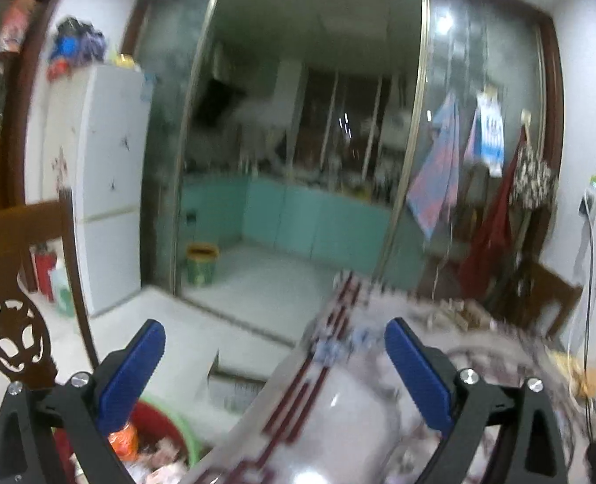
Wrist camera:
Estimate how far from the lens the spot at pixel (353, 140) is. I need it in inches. ~118.4 inches
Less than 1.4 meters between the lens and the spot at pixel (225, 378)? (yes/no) yes
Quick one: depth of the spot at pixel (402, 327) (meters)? ~0.101 meters
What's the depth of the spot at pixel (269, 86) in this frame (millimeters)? ~3006 millimeters
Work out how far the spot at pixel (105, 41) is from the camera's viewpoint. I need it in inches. ~37.4 inches
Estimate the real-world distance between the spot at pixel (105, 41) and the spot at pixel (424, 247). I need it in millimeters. ~2116 millimeters
